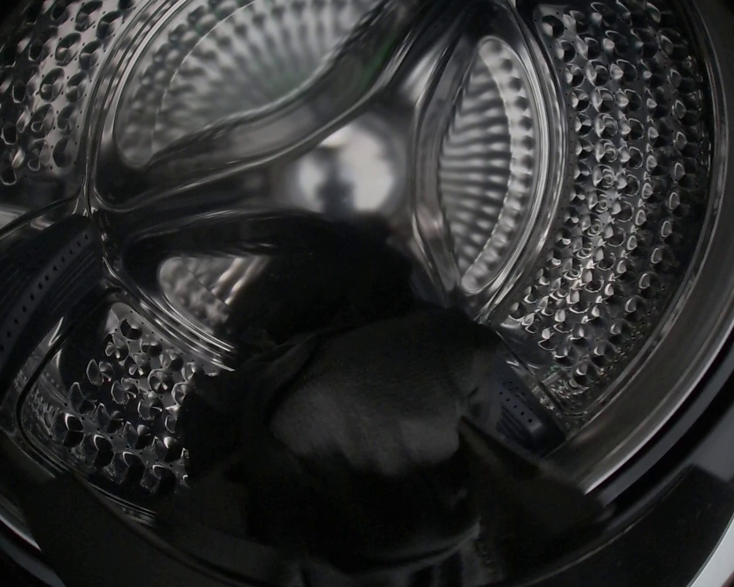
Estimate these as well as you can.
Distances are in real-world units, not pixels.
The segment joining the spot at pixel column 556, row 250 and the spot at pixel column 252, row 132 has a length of 32.3cm.
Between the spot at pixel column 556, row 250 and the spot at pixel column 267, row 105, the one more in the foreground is the spot at pixel column 267, row 105.
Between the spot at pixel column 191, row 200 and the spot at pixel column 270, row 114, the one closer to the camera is the spot at pixel column 270, row 114.
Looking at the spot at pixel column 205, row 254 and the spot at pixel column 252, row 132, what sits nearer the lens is the spot at pixel column 252, row 132.
